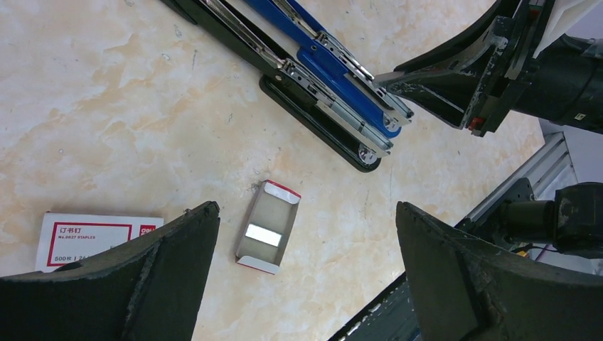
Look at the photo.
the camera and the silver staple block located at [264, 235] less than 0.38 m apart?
Yes.

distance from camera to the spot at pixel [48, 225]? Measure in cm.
Around 18.5 cm.

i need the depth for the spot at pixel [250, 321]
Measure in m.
Around 0.258 m.

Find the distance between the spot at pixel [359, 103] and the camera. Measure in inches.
Around 13.3 in.

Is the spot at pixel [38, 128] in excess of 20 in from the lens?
No.

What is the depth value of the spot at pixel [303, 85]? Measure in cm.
Around 27.4 cm.

